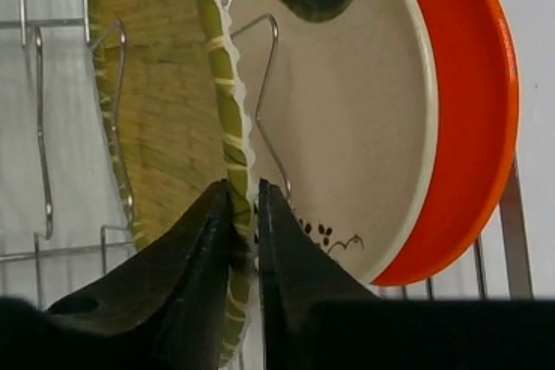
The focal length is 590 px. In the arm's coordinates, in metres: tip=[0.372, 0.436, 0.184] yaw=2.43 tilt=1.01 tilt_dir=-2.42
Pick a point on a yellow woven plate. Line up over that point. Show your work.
Yellow woven plate: at (184, 122)
Spot straight below the gripper: (243, 197)
Offset right in the image ≈ -0.010 m
Offset up in the image ≈ 0.026 m
Image right, in the arm's axes = (cos(yaw), sin(yaw)) = (cos(2.43), sin(2.43)) = (-0.757, 0.653)
Image up, in the arm's axes = (-sin(yaw), cos(yaw)) = (-0.653, -0.757)
Move = offset right × image right + offset up × image up = -0.010 × (-0.757, 0.653) + 0.026 × (-0.653, -0.757) = (-0.009, -0.026) m
Target = tip + move = (0.372, 0.436) + (-0.009, -0.026) = (0.363, 0.410) m
Length of the move = √((-0.009)² + (-0.026)²) = 0.028 m
Already lined up (within 0.02 m)? 0.028 ≥ 0.02, so no
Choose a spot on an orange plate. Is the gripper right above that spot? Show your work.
Orange plate: at (460, 9)
Spot straight below the gripper: (243, 197)
Offset right in the image ≈ 0.078 m
Offset up in the image ≈ 0.062 m
Image right, in the arm's axes = (cos(yaw), sin(yaw)) = (cos(2.43), sin(2.43)) = (-0.757, 0.653)
Image up, in the arm's axes = (-sin(yaw), cos(yaw)) = (-0.653, -0.757)
Move = offset right × image right + offset up × image up = 0.078 × (-0.757, 0.653) + 0.062 × (-0.653, -0.757) = (-0.100, 0.004) m
Target = tip + move = (0.372, 0.436) + (-0.100, 0.004) = (0.272, 0.440) m
Length of the move = √((-0.100)² + 0.004²) = 0.100 m
Lined up (within 0.02 m)? 0.100 ≥ 0.02, so no
